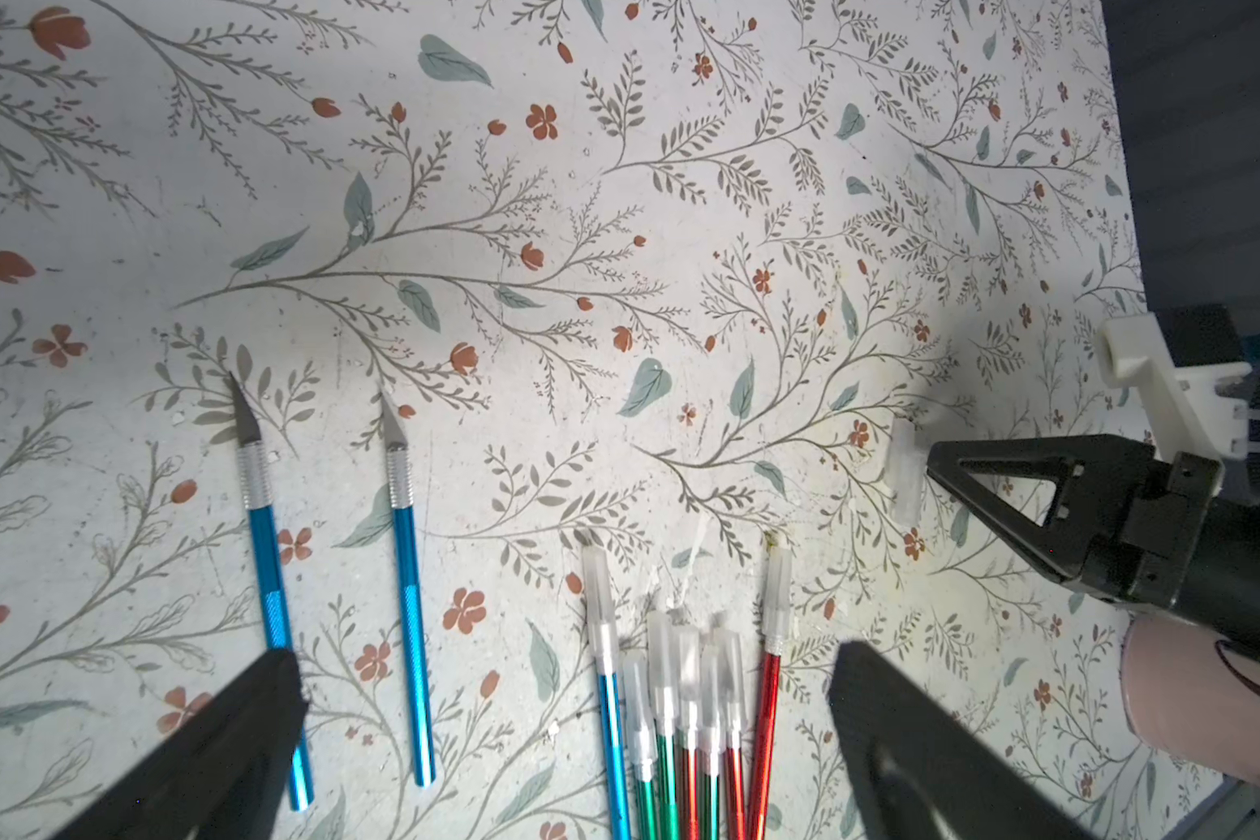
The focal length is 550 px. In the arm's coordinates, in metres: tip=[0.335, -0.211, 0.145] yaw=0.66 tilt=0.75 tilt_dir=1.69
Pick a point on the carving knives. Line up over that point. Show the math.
Carving knives: at (412, 617)
Where the gripper would land: (418, 555)
Error right in the image ≈ -0.001 m
Error up in the image ≈ -0.021 m
Image right, in the arm's axes = (cos(yaw), sin(yaw)) = (cos(0.66), sin(0.66)) = (0.790, 0.613)
Image up, in the arm's axes = (-sin(yaw), cos(yaw)) = (-0.613, 0.790)
Move = error right × image right + error up × image up = -0.001 × (0.790, 0.613) + (-0.021) × (-0.613, 0.790) = (0.012, -0.017) m
Target = tip + move = (0.335, -0.211) + (0.012, -0.017) = (0.347, -0.228) m
Distance to move = √(0.012² + (-0.017)²) = 0.021 m
Already lined up (within 0.02 m)? 0.021 ≥ 0.02, so no
